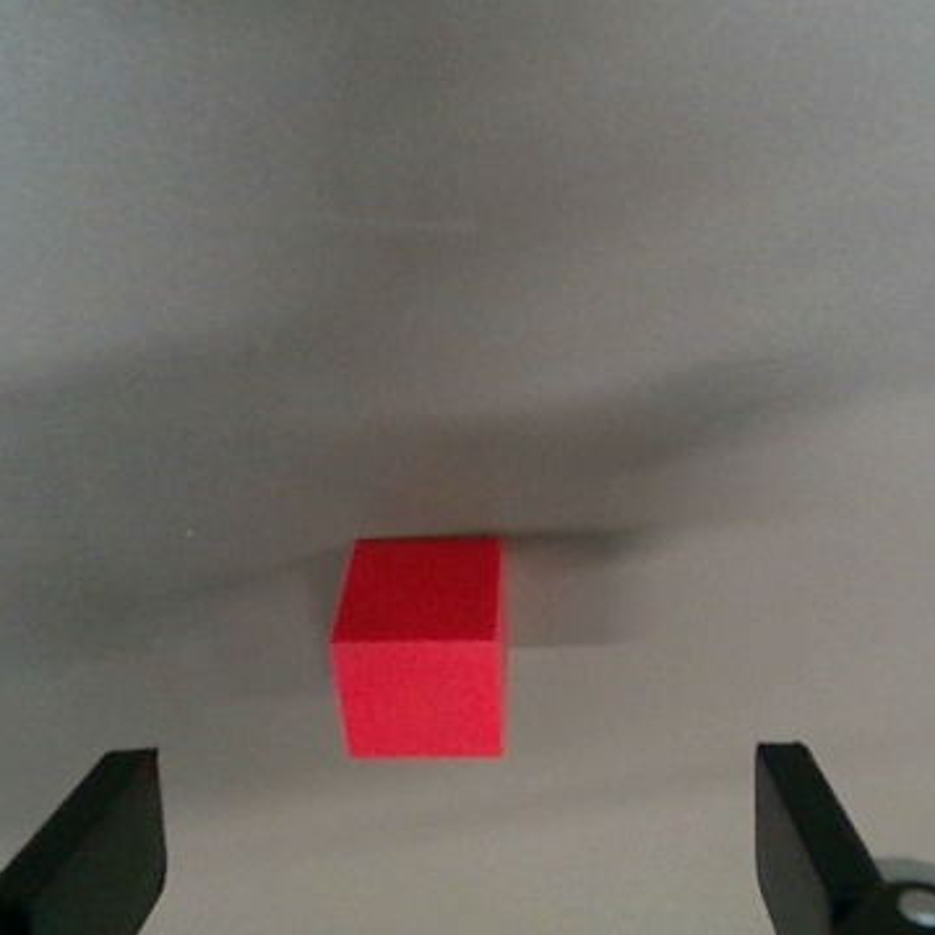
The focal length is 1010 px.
the red cube width (real) ... 0.04 meters
camera depth of the red cube ... 0.21 meters
